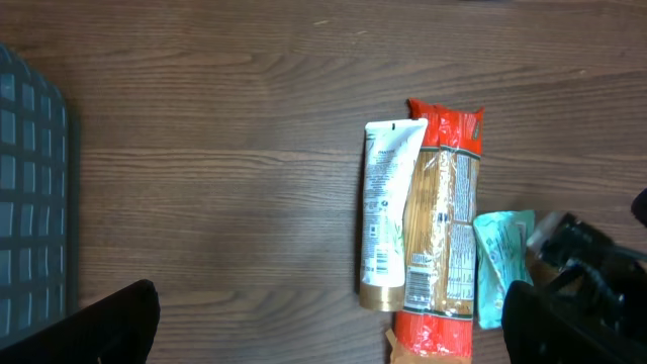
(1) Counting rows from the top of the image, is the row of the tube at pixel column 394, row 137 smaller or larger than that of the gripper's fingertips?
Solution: Smaller
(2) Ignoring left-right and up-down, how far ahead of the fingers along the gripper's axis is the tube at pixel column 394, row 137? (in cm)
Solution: 28.8 centimetres
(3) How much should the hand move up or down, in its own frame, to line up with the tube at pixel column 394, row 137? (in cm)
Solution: Down by 4.5 centimetres
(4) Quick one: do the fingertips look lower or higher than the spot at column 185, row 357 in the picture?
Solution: Higher
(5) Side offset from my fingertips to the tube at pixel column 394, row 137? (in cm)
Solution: Right by 7.8 centimetres
